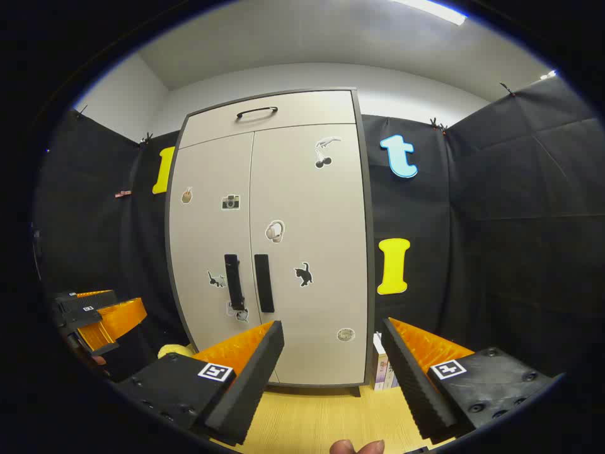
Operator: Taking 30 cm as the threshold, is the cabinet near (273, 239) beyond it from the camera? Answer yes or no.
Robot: yes
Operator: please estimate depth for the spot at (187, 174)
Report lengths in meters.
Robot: 0.497 m
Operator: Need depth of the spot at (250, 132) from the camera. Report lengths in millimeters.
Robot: 513 mm
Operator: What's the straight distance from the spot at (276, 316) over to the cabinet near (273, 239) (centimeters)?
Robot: 22.8 cm
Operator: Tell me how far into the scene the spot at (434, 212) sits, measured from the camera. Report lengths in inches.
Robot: 33.9 in
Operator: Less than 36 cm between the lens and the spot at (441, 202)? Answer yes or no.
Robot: no
